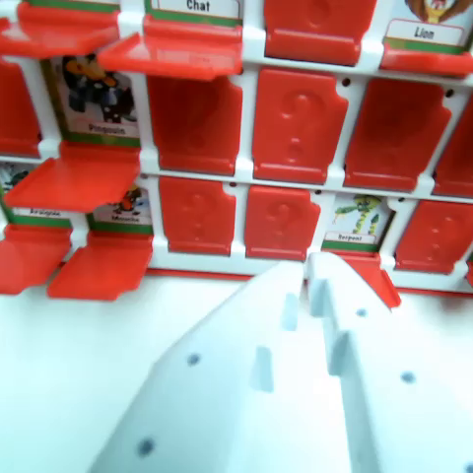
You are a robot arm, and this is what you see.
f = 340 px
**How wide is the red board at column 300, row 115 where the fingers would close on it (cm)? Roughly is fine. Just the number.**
3

